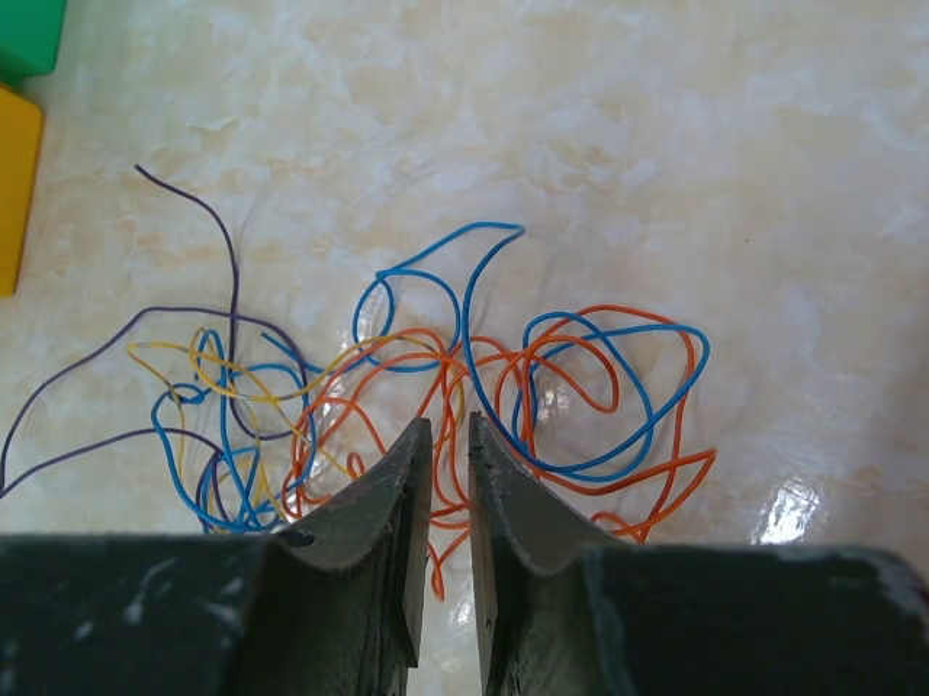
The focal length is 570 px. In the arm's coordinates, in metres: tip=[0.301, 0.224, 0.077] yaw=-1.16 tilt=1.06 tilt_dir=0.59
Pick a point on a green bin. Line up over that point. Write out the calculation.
Green bin: pixel (31, 22)
Going straight down, the gripper lands at: (504, 435)
Gap right in the image ≈ -0.238 m
Gap up in the image ≈ 0.206 m
Image right, in the arm's axes = (cos(yaw), sin(yaw)) = (cos(-1.16), sin(-1.16)) = (0.399, -0.917)
Image up, in the arm's axes = (-sin(yaw), cos(yaw)) = (0.917, 0.399)
Move = gap right × image right + gap up × image up = -0.238 × (0.399, -0.917) + 0.206 × (0.917, 0.399) = (0.094, 0.300) m
Goal = tip + move = (0.301, 0.224) + (0.094, 0.300) = (0.395, 0.524) m
Length of the move = √(0.094² + 0.300²) = 0.314 m
Lined up to begin with (within 0.02 m)? 0.314 ≥ 0.02, so no
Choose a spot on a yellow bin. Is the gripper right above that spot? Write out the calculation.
Yellow bin: pixel (15, 203)
Going straight down, the gripper lands at: (504, 435)
Gap right in the image ≈ -0.250 m
Gap up in the image ≈ 0.117 m
Image right, in the arm's axes = (cos(yaw), sin(yaw)) = (cos(-1.16), sin(-1.16)) = (0.399, -0.917)
Image up, in the arm's axes = (-sin(yaw), cos(yaw)) = (0.917, 0.399)
Move = gap right × image right + gap up × image up = -0.250 × (0.399, -0.917) + 0.117 × (0.917, 0.399) = (0.008, 0.276) m
Goal = tip + move = (0.301, 0.224) + (0.008, 0.276) = (0.309, 0.500) m
Length of the move = √(0.008² + 0.276²) = 0.276 m
Lined up (within 0.02 m)? 0.276 ≥ 0.02, so no
